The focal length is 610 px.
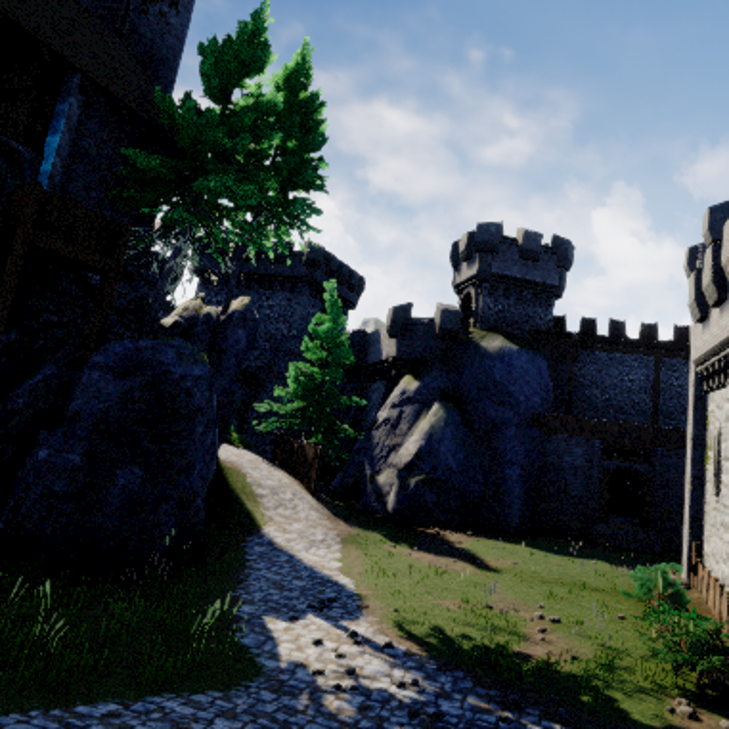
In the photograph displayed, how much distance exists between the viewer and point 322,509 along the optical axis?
2723 cm

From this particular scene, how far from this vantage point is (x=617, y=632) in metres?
15.5

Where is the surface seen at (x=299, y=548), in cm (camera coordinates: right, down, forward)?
(-201, 616, 2275)

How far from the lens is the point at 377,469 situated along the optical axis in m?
33.2

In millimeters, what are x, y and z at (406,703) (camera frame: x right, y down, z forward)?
(865, 5874, 11656)

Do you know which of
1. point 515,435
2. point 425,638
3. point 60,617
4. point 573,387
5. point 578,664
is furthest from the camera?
point 573,387

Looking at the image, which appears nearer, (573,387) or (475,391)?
(475,391)

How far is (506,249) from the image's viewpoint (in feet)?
122

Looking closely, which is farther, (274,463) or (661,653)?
(274,463)

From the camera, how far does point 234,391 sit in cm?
2644

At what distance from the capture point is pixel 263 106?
69.2 feet

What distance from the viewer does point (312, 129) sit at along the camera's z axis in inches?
1058

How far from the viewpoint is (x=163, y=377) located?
59.6ft

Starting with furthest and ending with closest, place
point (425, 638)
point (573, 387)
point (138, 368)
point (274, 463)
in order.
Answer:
point (573, 387)
point (274, 463)
point (138, 368)
point (425, 638)

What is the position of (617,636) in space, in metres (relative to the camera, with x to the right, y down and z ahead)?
(6.71, 7.05, 16.21)

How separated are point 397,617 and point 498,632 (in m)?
2.56

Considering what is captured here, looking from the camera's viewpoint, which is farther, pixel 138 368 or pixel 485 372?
pixel 485 372

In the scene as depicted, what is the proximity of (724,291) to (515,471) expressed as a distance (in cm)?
1595

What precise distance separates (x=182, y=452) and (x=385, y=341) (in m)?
23.8

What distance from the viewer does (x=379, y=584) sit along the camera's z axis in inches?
759

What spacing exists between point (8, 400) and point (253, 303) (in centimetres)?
3491

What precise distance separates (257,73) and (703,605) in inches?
935

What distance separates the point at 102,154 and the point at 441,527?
2070 centimetres
